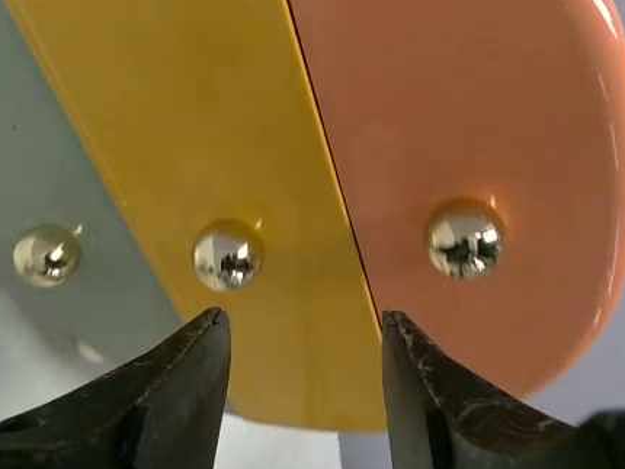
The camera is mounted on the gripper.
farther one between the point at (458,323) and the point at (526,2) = The point at (458,323)
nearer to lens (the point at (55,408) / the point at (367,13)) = The point at (55,408)
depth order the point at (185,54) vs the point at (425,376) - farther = The point at (185,54)
